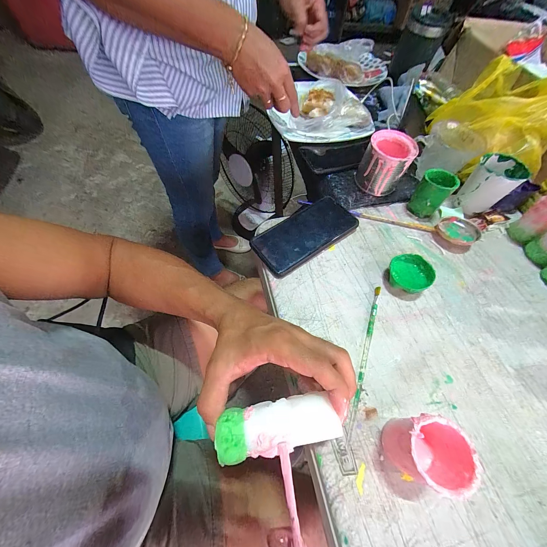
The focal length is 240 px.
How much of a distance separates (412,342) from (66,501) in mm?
371

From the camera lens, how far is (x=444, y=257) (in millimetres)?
359

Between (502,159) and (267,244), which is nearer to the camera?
(267,244)

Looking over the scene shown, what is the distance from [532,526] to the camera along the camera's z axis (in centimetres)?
21.1

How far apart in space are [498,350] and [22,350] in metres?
0.498

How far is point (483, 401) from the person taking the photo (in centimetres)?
26.1

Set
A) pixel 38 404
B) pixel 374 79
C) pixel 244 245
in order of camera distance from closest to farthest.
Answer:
pixel 38 404, pixel 374 79, pixel 244 245

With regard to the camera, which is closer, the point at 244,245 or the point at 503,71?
the point at 503,71

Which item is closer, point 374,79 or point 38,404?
point 38,404

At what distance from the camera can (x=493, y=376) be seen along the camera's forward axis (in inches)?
10.86

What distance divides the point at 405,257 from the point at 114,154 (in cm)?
236.1

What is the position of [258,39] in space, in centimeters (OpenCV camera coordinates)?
(-2.4, -37.9, 38.3)

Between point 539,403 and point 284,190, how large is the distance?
102.0 centimetres

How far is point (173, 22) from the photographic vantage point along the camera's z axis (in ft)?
1.195

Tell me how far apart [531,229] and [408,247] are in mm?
190

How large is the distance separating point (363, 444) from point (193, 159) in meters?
0.652

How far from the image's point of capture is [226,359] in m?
0.229

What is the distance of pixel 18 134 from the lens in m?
1.837

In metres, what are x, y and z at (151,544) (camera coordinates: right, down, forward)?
(-0.174, 0.385, 0.337)

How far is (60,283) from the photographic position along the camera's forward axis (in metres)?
0.272

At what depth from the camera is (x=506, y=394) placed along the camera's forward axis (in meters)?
0.266

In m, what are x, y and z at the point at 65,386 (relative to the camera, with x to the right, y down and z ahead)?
(-0.194, 0.106, 0.220)

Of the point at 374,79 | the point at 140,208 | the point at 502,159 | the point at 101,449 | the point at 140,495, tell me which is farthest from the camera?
the point at 140,208
